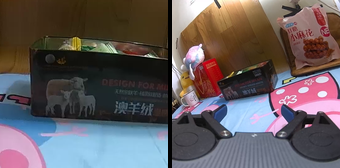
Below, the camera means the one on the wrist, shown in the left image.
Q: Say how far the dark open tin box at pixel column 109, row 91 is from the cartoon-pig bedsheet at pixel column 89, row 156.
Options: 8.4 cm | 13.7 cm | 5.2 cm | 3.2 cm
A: 8.4 cm
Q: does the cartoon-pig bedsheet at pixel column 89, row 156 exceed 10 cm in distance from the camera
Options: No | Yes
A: Yes
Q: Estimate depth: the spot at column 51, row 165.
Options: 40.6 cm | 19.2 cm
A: 19.2 cm
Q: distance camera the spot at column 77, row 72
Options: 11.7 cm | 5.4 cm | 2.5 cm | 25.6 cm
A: 25.6 cm
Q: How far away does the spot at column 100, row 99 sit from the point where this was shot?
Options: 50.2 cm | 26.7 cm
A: 26.7 cm
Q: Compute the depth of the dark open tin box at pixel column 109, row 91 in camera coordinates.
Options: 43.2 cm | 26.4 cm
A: 26.4 cm
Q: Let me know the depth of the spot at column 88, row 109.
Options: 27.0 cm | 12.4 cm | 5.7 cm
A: 27.0 cm
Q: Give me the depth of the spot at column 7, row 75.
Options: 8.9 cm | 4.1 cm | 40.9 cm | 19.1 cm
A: 40.9 cm
